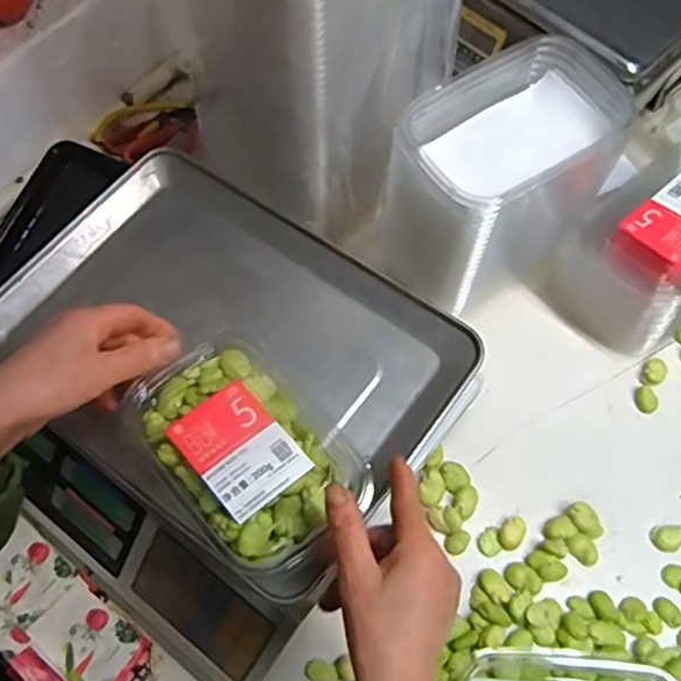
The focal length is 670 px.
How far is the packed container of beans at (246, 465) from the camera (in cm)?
44.8
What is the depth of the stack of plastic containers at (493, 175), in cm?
56.0
